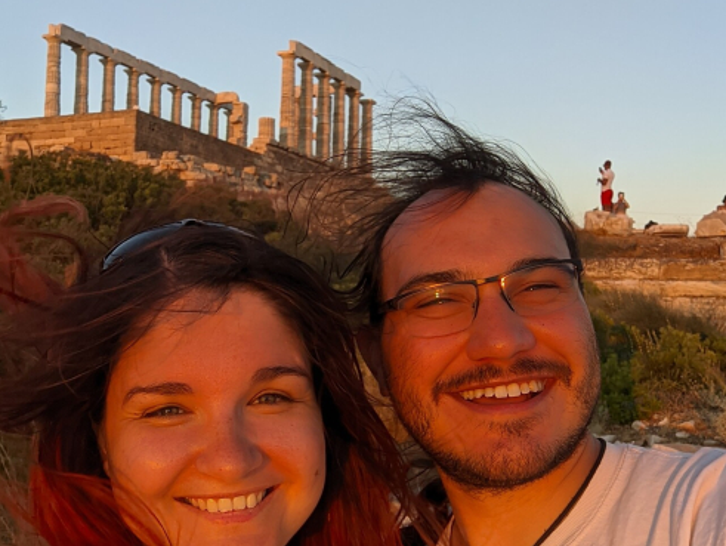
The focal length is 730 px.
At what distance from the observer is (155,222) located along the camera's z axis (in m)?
2.04

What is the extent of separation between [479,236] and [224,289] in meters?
0.70

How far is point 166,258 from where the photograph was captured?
5.71 feet

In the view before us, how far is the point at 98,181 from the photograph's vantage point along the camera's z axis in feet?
48.9

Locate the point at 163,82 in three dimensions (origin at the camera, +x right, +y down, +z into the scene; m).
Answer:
(-9.07, -8.66, 33.06)

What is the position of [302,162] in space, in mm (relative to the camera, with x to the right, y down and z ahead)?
(-2447, -4473, 29450)

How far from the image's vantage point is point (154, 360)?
1623 mm

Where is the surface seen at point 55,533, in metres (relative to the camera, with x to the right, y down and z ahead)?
(-0.70, 0.59, 1.65)

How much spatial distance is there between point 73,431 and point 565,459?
1.20 meters

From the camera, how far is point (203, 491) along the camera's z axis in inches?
59.8

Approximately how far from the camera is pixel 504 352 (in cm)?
178

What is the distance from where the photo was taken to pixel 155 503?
1545 millimetres

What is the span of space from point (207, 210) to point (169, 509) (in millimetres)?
1192

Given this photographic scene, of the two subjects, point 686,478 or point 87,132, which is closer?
point 686,478

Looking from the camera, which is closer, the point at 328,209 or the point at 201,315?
the point at 201,315

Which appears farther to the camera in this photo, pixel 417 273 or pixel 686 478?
pixel 417 273

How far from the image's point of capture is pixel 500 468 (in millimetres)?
1746

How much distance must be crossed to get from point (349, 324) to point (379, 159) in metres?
0.60

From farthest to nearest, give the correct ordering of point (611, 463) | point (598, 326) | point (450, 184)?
point (598, 326), point (450, 184), point (611, 463)

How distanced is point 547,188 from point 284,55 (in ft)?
101

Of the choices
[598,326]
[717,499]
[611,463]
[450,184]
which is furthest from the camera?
[598,326]

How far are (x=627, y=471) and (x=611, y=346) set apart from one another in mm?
8443

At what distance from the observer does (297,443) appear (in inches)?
64.4
